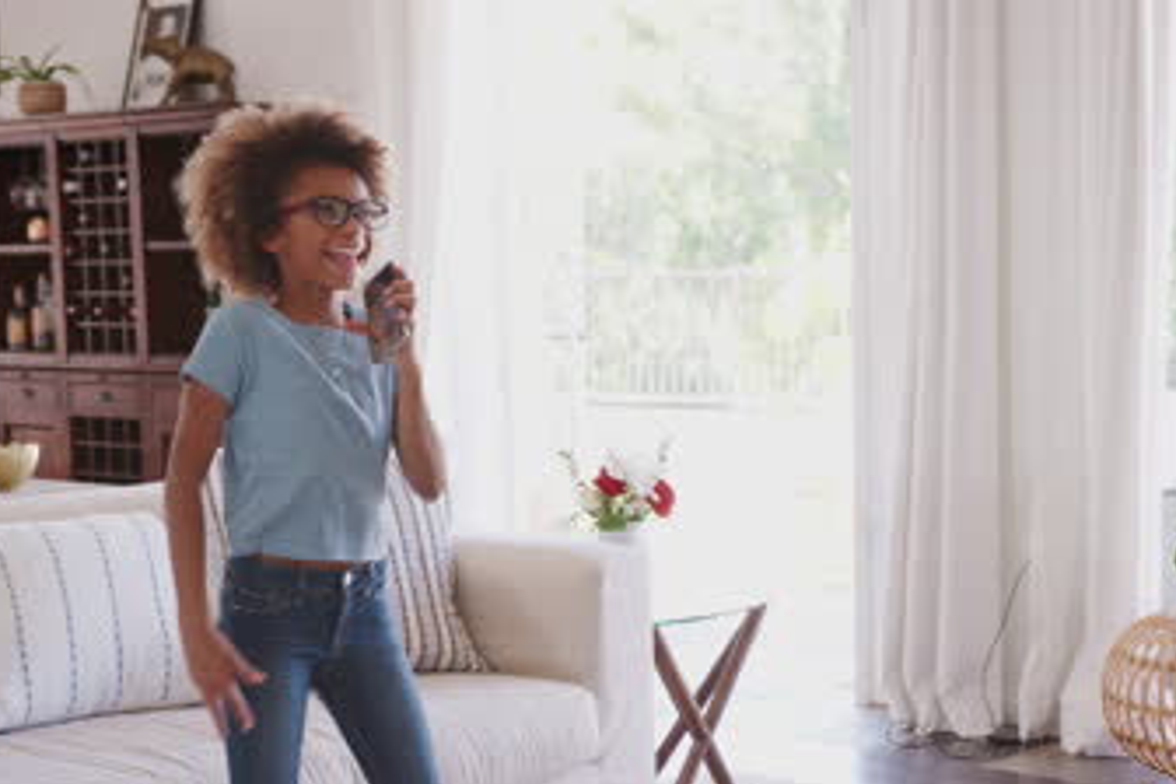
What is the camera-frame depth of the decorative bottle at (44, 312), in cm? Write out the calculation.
Edge pixels: (40, 274), (43, 350)
Actual span parallel to the image plane ≈ 26.8 cm
Apparent span = √((43 - 40)² + (350 - 274)²) = 76 px
Focal length ≈ 1990 px
Depth = focal length · actual span / apparent span = 1990 · 26.8 / 76 = 701.7 cm
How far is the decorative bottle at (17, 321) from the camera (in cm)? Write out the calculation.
Edge pixels: (15, 285), (17, 350)
Actual span parallel to the image plane ≈ 23.0 cm
Apparent span = √((17 - 15)² + (350 - 285)²) = 65 px
Depth = focal length · actual span / apparent span = 1990 · 23.0 / 65 = 704.2 cm
